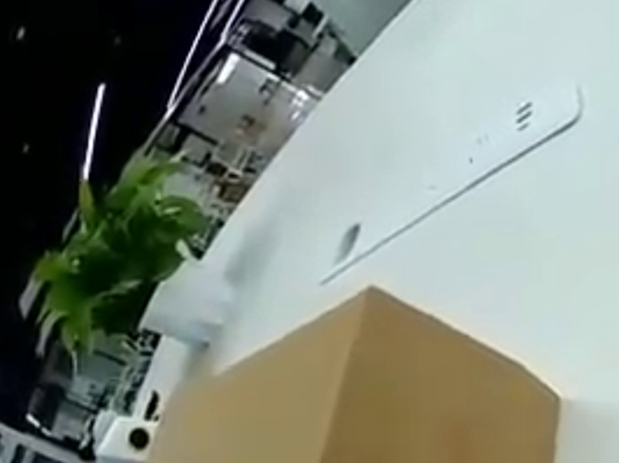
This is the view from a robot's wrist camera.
> The spot at (322, 308) to the spot at (317, 289), how far?
[A] 7 cm
[B] 4 cm
[C] 2 cm
[D] 12 cm
B
> distance camera the spot at (112, 219)
[A] 73 cm
[B] 103 cm
[C] 52 cm
A
> Which of these two is further from the camera: the spot at (231, 287), the spot at (198, 112)?
[A] the spot at (231, 287)
[B] the spot at (198, 112)
B
> Estimate depth: the spot at (303, 26).
[A] 346 cm
[B] 554 cm
[C] 889 cm
[D] 1426 cm
B
> I want to know how far the spot at (317, 289) is from the camera.
[A] 26 cm
[B] 47 cm
B
> distance from camera to the spot at (259, 271)?
[A] 306 cm
[B] 75 cm
[C] 151 cm
B
> Give the 3D distance separating the spot at (231, 287) and the spot at (112, 219).
[A] 25 cm
[B] 50 cm
[C] 35 cm
A
